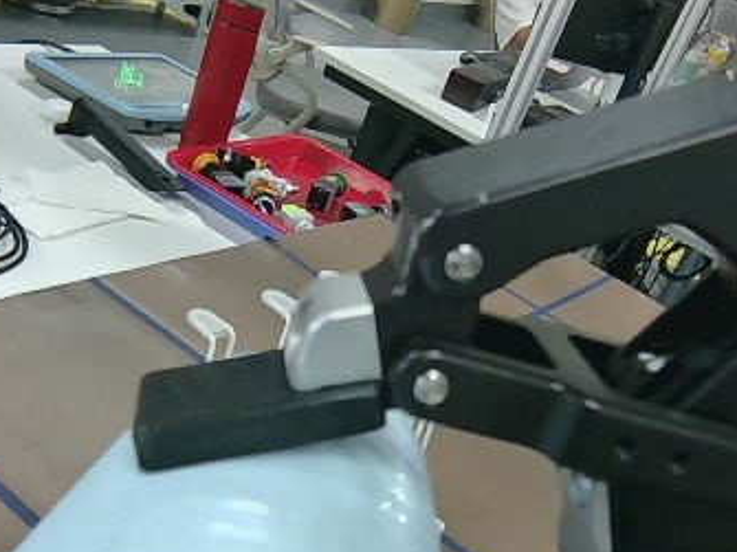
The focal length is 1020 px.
**Tell me how far into the scene the spot at [667, 319] sits, measured from the camera. Use inches.**
about 7.3 inches

**does the spot at [146, 418] sit closer to the lens than the spot at [619, 363] does**
yep

**What's the straight distance from the spot at [100, 122] over to the spot at [496, 229] (inches)?**
about 45.6 inches

